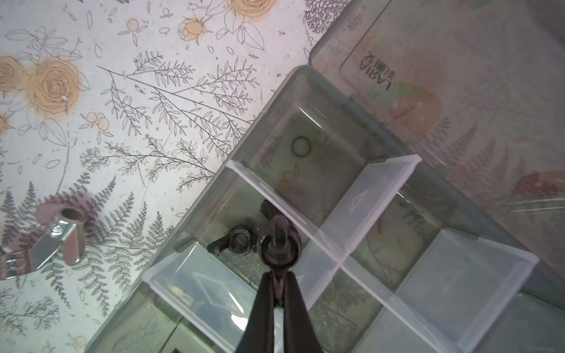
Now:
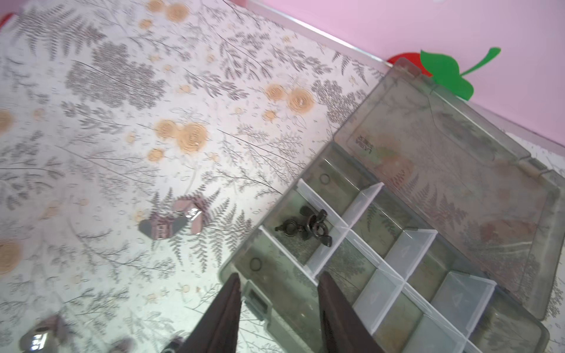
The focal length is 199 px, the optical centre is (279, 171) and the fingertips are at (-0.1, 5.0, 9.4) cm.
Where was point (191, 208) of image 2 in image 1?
[58, 220]
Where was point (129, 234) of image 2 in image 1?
out of view
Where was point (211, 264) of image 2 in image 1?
[116, 303]
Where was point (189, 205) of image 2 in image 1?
[54, 215]
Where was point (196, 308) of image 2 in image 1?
out of view
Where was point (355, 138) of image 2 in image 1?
[359, 59]
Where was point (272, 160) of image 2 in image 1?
[203, 119]
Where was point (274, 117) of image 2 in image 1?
[203, 32]
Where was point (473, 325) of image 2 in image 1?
out of view
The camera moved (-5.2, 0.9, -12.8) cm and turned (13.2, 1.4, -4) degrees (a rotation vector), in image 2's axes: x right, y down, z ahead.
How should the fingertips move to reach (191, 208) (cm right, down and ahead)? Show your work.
In image 1: (58, 220)
Lens distortion: small
Corrected for the turn = (58, 220) rotated by (-13.2, -1.4, 4) degrees = (23, 257)
Parallax in x = 23 - 191 = -168 px
Pixels from centre = 23 - 279 = -256 px
Depth = (focal length × move right - pixels from centre × move ahead) / parallax = (199 × (-5.2) - (-256) × (-12.8)) / (-168) = (-1034.8 - 3276.8) / (-168) = -4311.6 / (-168) = 25.7 cm
Right of the camera ≈ -11.3 cm
Down from the camera ≈ 4.4 cm
From the fingertips = (right, down, depth) - fingertips = (-11.3, 4.4, 25.7) - (-0.1, 5.0, 9.4) = (-11.2, -0.6, 16.3) cm
Between the fingers? no
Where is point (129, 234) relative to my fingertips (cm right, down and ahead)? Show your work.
In image 1: out of view, so can't triangulate
Depth ≈ 26.1 cm
Right of the camera ≈ -19.7 cm
Down from the camera ≈ 7.8 cm
From the fingertips = (right, down, depth) - fingertips = (-19.7, 7.8, 26.1) - (-0.1, 5.0, 9.4) = (-19.6, 2.8, 16.7) cm
Between the fingers? no
